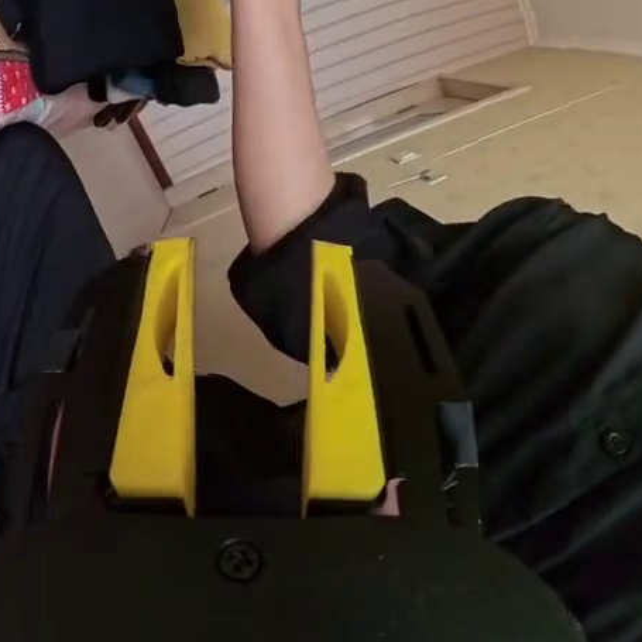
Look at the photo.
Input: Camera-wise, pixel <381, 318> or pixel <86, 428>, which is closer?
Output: pixel <86, 428>
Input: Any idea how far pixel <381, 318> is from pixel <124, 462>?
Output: 65 mm
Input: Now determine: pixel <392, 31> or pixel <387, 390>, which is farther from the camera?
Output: pixel <392, 31>
